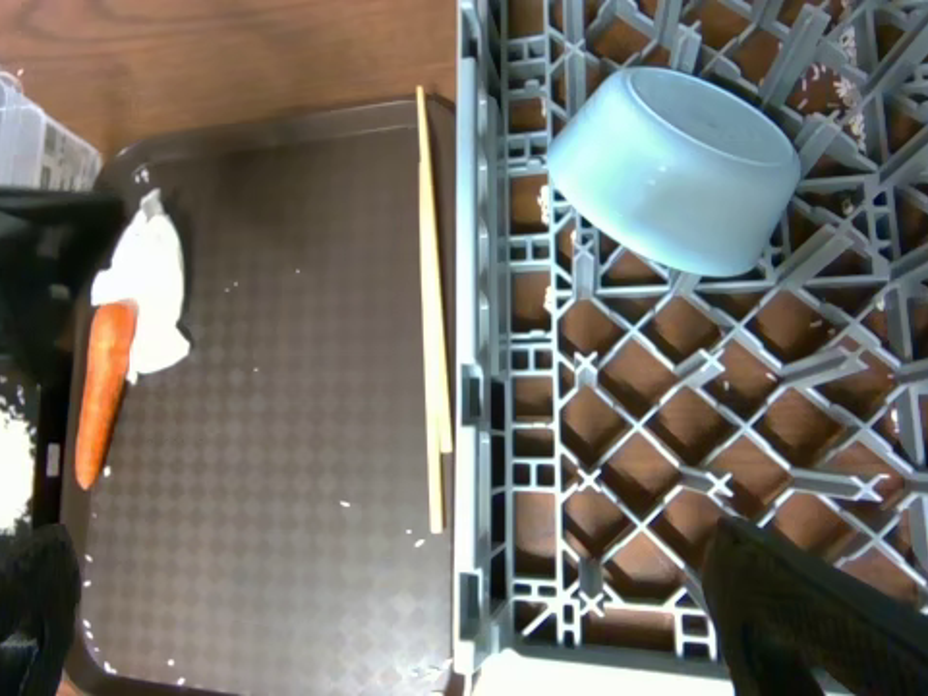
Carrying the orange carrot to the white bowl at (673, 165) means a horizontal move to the right in the frame.
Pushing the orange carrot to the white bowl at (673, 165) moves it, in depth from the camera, closer
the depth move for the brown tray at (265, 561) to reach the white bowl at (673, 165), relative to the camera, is closer
